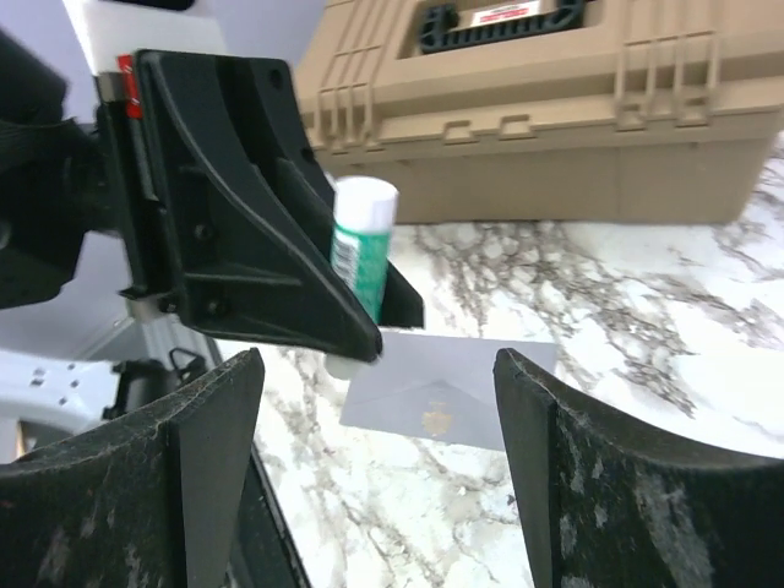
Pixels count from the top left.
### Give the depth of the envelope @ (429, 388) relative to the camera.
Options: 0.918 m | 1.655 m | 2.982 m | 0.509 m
0.509 m

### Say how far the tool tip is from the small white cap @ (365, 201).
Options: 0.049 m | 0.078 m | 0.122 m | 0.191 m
0.049 m

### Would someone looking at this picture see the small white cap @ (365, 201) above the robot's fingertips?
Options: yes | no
yes

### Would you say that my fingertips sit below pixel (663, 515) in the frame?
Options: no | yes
no

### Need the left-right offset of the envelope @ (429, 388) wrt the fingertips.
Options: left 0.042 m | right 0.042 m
right 0.042 m

